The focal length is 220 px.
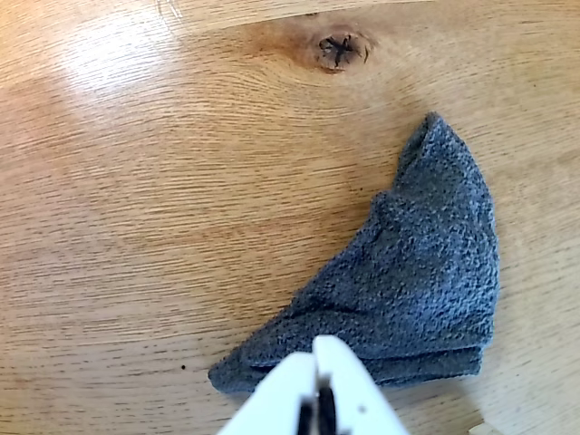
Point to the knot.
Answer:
[340, 51]

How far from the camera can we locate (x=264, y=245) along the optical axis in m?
0.106
